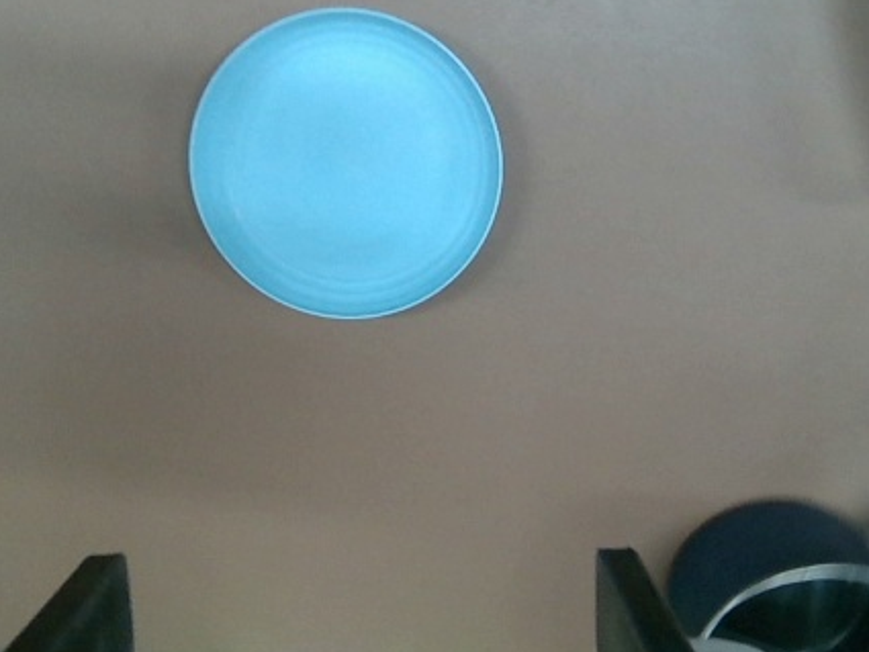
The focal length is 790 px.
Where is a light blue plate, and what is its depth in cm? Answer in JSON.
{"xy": [346, 158], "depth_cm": 52.3}
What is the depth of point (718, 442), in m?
0.574
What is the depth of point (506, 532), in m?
0.606
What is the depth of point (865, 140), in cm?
50.4
